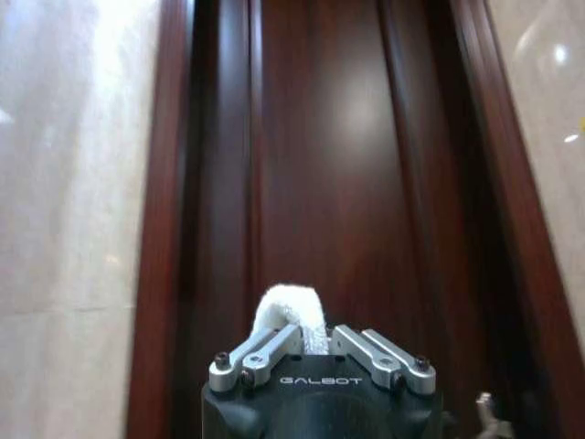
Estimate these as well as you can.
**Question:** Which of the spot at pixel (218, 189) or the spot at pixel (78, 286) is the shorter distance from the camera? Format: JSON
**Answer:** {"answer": "spot at pixel (78, 286)"}

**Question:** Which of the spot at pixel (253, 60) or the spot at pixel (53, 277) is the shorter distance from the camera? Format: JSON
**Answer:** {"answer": "spot at pixel (53, 277)"}

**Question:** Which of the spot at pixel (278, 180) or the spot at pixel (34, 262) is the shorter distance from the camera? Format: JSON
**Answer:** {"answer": "spot at pixel (34, 262)"}

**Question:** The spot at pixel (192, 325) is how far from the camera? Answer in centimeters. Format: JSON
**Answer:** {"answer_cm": 55.8}

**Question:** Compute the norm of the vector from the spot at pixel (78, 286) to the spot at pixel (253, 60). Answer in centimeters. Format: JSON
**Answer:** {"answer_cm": 57.5}

